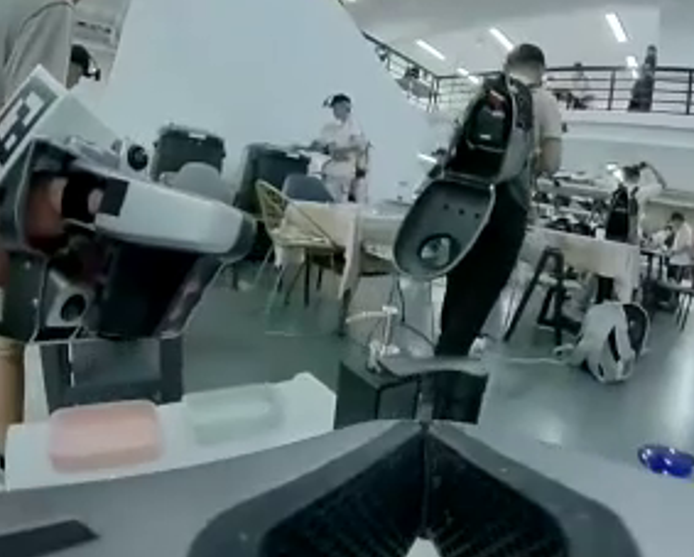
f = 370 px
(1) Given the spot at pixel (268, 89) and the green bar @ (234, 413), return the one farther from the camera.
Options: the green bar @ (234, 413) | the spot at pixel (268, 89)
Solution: the spot at pixel (268, 89)
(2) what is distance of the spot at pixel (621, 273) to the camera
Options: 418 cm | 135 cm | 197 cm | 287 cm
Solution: 197 cm
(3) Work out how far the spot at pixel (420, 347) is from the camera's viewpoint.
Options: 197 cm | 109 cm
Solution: 197 cm
